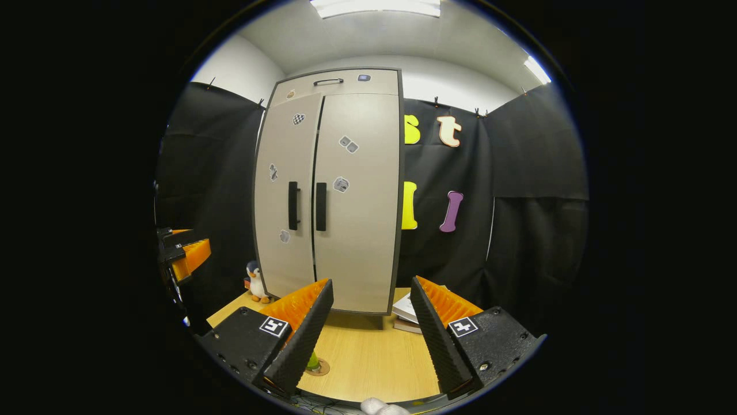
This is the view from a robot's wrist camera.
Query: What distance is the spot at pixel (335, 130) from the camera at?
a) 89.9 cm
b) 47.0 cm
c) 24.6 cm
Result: b
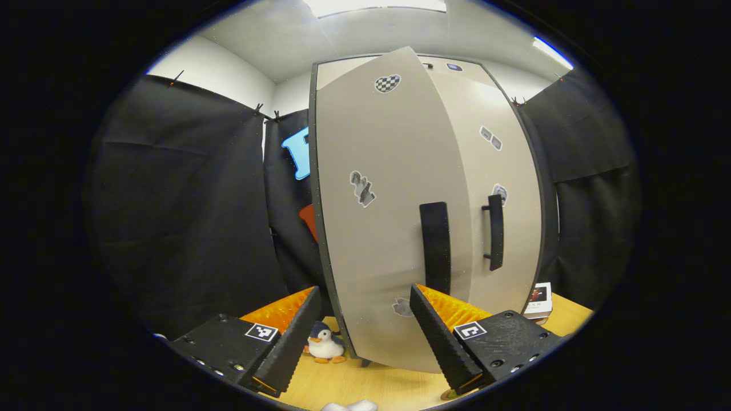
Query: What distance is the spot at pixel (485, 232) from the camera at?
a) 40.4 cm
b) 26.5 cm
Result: b
